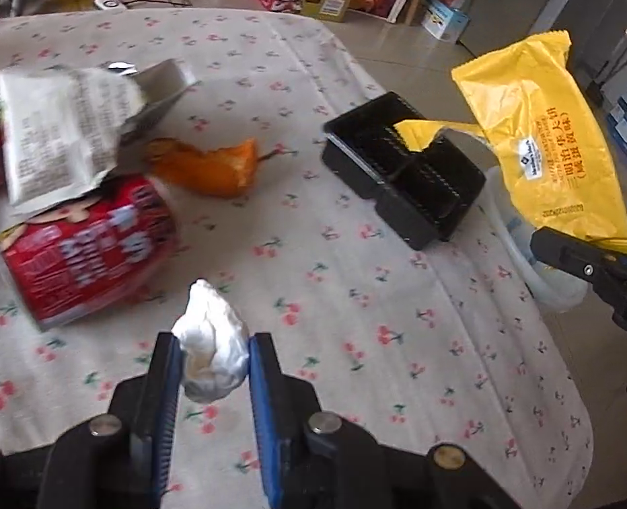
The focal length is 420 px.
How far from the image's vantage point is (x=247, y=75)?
0.332 meters

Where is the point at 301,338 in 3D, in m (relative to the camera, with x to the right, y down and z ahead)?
(-0.006, 0.046, 0.226)

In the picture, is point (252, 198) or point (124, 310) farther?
point (252, 198)

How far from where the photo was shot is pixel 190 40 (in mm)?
333

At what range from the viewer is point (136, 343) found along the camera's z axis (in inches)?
7.36

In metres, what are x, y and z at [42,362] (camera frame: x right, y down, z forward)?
(-0.125, 0.053, 0.160)

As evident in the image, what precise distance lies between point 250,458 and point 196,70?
0.293 meters

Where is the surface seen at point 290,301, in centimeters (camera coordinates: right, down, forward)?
(-1.3, 2.7, 23.6)

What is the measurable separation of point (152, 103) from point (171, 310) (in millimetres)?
114

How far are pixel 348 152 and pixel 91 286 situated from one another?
0.607 feet

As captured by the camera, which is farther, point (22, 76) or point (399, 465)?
point (22, 76)

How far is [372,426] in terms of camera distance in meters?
0.215

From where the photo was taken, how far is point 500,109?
0.190m

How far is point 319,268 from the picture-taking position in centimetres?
25.6

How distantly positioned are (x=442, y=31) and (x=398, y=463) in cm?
187.4

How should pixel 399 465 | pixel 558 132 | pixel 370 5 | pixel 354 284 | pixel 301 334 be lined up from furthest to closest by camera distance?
pixel 370 5 → pixel 354 284 → pixel 301 334 → pixel 558 132 → pixel 399 465

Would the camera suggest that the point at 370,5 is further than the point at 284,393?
Yes

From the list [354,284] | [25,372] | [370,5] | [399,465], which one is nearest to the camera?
[399,465]

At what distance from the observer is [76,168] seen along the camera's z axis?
164 millimetres

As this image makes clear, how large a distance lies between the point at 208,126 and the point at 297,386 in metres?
0.237

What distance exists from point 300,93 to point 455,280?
0.664ft

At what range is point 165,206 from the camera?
18.3cm

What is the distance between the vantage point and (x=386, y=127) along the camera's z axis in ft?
1.159
